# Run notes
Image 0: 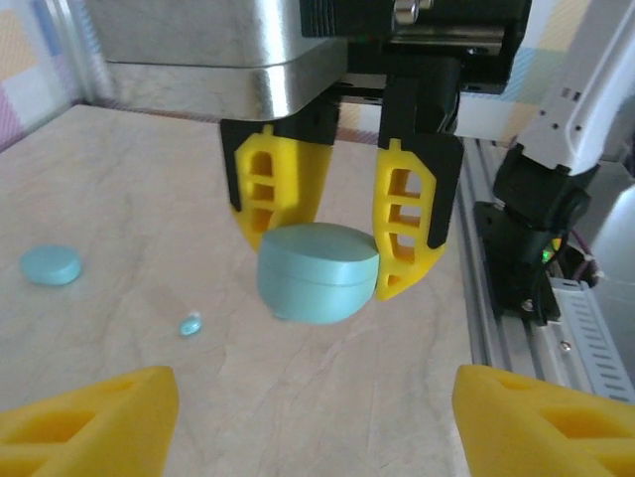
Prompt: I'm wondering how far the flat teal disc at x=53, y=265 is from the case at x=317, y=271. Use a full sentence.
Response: The case at x=317, y=271 and the flat teal disc at x=53, y=265 sit about 15.9 inches from each other.

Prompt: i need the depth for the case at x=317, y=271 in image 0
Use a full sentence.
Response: The z-distance from the camera to the case at x=317, y=271 in image 0 is 4.7 inches.

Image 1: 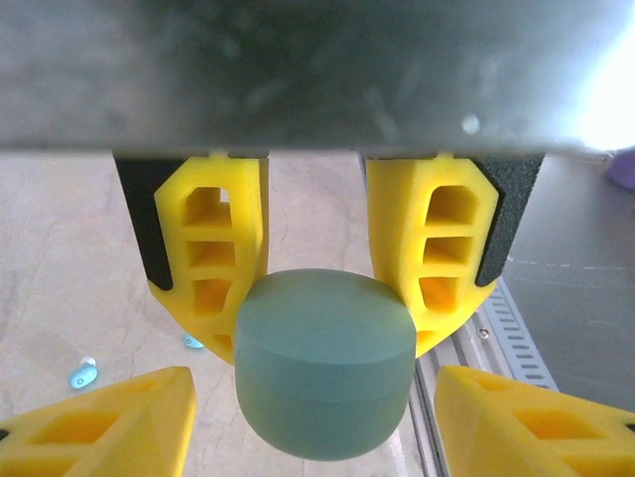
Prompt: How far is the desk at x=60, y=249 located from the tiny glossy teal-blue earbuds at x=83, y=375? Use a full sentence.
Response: The distance from the desk at x=60, y=249 to the tiny glossy teal-blue earbuds at x=83, y=375 is 7.0 inches.

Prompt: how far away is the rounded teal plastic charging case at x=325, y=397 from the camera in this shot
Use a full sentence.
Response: The z-distance from the camera to the rounded teal plastic charging case at x=325, y=397 is 2.7 inches.

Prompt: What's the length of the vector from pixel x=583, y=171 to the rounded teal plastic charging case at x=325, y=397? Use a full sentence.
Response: The Euclidean distance from pixel x=583, y=171 to the rounded teal plastic charging case at x=325, y=397 measures 31.9 inches.

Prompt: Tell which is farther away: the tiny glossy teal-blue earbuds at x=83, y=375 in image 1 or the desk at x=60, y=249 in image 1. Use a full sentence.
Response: From the camera's viewpoint, the farther of the tiny glossy teal-blue earbuds at x=83, y=375 in image 1 and the desk at x=60, y=249 in image 1 is the desk.

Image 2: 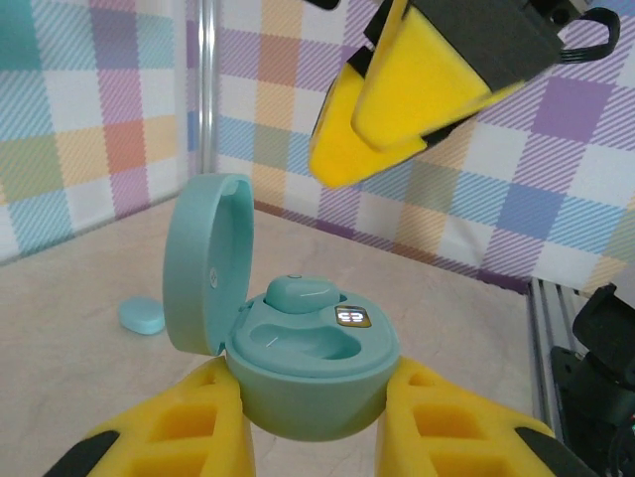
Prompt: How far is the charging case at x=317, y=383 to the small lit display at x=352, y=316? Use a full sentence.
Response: The straight-line distance between the charging case at x=317, y=383 and the small lit display at x=352, y=316 is 1.2 inches.

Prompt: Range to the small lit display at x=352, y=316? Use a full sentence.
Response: The range from the camera to the small lit display at x=352, y=316 is 3.9 inches.

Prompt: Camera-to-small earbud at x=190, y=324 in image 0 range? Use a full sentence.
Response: Measured from the camera, the small earbud at x=190, y=324 in image 0 is 14.9 inches away.

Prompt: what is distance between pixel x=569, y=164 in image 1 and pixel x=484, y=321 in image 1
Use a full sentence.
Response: The vector from pixel x=569, y=164 in image 1 to pixel x=484, y=321 in image 1 has a length of 18.5 inches.

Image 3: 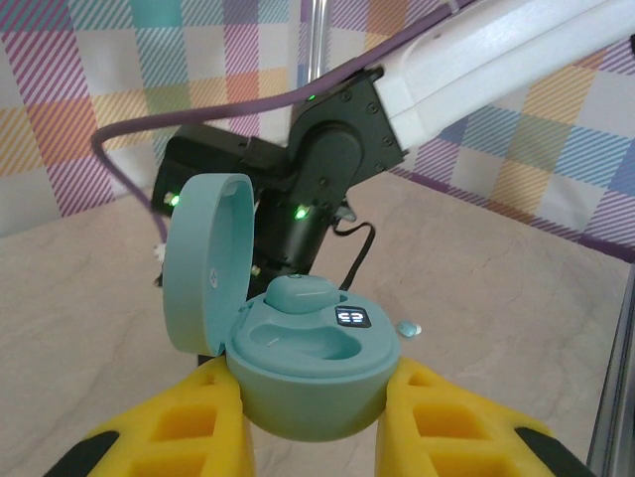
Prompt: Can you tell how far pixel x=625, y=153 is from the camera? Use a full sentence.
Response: The image puts pixel x=625, y=153 at a depth of 24.7 inches.

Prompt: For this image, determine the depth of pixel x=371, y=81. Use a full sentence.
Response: From the viewpoint of this photo, pixel x=371, y=81 is 8.4 inches away.

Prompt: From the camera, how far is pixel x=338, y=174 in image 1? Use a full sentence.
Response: Looking through the camera, pixel x=338, y=174 in image 1 is about 23.7 inches away.

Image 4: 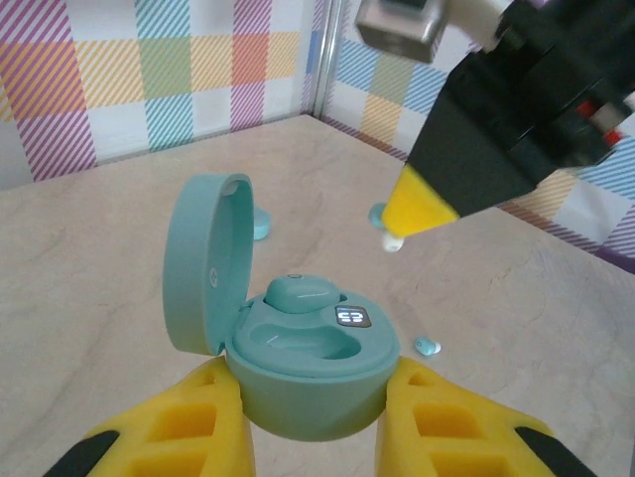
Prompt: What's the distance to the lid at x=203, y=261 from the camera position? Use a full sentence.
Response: From the viewpoint of this photo, the lid at x=203, y=261 is 2.6 inches away.

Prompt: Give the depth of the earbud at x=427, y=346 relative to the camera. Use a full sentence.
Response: Along the camera's viewing axis, the earbud at x=427, y=346 is 15.6 inches out.

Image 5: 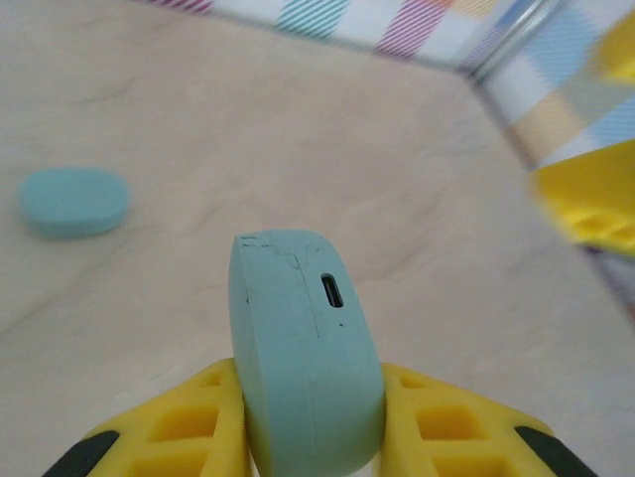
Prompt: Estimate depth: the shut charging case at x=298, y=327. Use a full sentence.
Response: From the lens, the shut charging case at x=298, y=327 is about 2.8 inches away.

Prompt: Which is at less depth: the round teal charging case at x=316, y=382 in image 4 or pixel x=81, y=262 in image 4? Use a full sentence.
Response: Comparing how far the round teal charging case at x=316, y=382 in image 4 and pixel x=81, y=262 in image 4 are from the camera, the nearer is the round teal charging case at x=316, y=382 in image 4.

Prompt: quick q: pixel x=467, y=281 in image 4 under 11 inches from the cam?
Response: No.

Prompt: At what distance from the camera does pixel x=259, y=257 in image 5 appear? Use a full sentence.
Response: Seen from the camera, pixel x=259, y=257 in image 5 lies at a depth of 3.2 inches.

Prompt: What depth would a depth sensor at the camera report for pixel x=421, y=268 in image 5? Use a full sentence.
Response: The camera sees pixel x=421, y=268 in image 5 at a depth of 15.1 inches.

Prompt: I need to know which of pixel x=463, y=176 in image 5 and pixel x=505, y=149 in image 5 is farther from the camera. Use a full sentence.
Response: Between pixel x=463, y=176 in image 5 and pixel x=505, y=149 in image 5, the object deeper in the scene is pixel x=505, y=149 in image 5.

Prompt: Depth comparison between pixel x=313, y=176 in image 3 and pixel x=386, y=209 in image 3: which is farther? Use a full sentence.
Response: Comparing pixel x=386, y=209 in image 3 and pixel x=313, y=176 in image 3, the more distant object is pixel x=386, y=209 in image 3.

